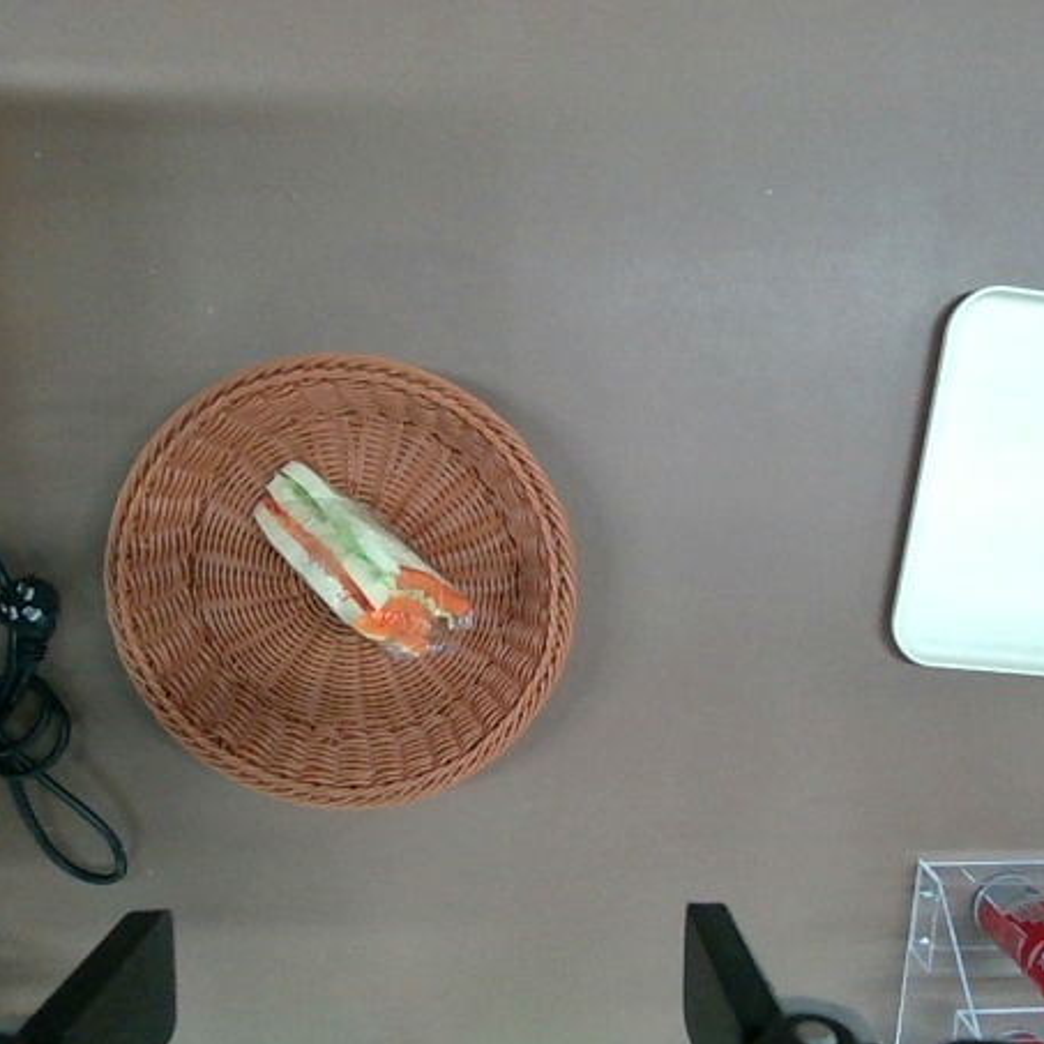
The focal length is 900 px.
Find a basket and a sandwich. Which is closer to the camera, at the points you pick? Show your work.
Basket: at (206, 671), depth: about 59.5 cm
Sandwich: at (362, 558), depth: about 50.4 cm
Depths: 50.4 < 59.5
Closer to the camera: sandwich
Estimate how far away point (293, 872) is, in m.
0.65
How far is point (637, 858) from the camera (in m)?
0.67
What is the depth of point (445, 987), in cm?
67.5
